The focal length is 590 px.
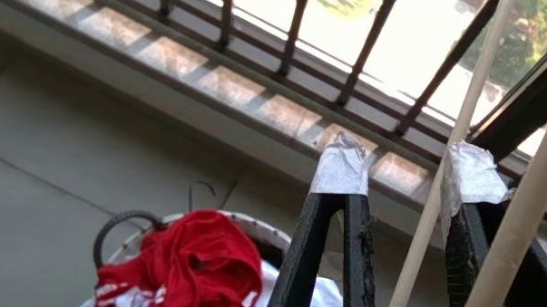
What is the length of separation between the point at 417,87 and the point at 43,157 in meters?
0.84

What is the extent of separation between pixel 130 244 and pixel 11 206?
1.515 feet

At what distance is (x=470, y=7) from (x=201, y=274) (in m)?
0.57

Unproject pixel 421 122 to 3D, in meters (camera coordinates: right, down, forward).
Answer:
(0.286, -0.060, 1.125)

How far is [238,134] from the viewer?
1.27 metres

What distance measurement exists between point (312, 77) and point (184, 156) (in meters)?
0.41

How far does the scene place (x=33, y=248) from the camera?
51.67 inches

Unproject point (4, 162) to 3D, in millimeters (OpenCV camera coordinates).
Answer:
(-578, 22, 1372)

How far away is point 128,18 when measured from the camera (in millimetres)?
1214

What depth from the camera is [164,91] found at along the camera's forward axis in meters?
1.27

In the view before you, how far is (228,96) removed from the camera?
1.17 m

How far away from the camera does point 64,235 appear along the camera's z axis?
1326 mm

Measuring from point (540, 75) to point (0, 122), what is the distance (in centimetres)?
114.0

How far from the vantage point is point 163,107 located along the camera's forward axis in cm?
132.6

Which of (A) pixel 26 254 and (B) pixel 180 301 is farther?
(A) pixel 26 254

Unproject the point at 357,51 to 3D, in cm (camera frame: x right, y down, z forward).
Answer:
(15.1, -18.2, 105.4)

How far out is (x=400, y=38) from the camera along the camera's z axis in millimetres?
966

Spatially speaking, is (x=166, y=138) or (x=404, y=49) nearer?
(x=404, y=49)

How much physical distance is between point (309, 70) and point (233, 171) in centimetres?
36.1

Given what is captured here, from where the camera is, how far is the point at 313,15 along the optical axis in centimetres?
102.1

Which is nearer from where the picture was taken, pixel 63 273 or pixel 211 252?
pixel 211 252
